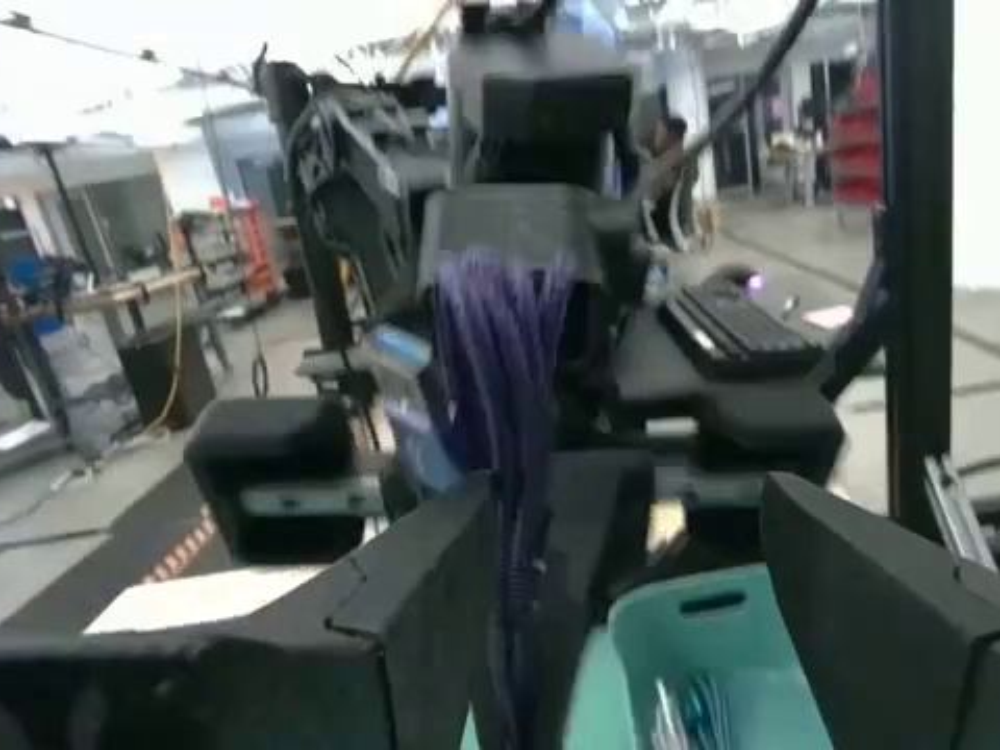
Input: In the gripper frame, what's the up/down move from the current aim to the teal bin at <698, 634>? Give it in cm. Just the number. Positive means down.
Output: 28.6
Input: side-to-side offset of the teal bin at <698, 634> from fingertips
Give it in cm. Just the number. Count right as positive.
Output: 8.1
Input: The teal bin at <698, 634>: still ahead of the fingertips after they advance 14 centimeters in the direction they face?
Output: yes
